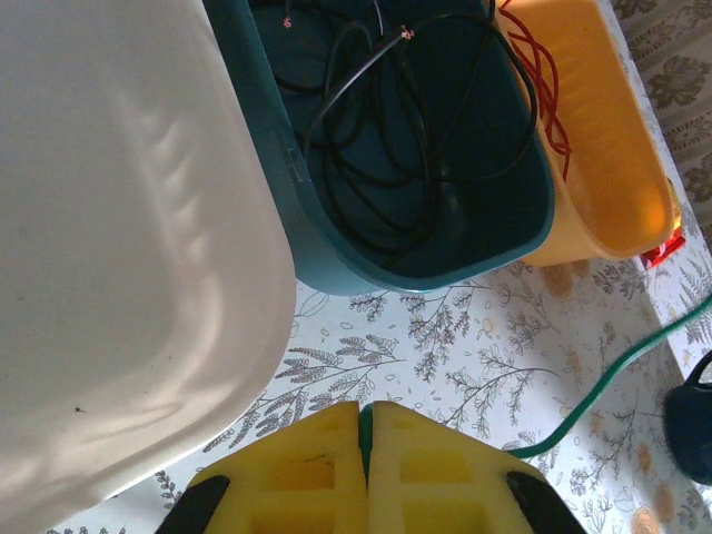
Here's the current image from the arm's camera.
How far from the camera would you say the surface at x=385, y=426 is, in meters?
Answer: 0.079
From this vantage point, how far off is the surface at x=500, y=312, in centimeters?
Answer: 29.1
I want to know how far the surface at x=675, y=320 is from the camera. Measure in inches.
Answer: 16.8
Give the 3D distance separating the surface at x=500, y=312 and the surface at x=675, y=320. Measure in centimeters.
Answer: 26.1
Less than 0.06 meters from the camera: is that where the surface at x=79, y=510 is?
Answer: no
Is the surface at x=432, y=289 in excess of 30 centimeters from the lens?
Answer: no
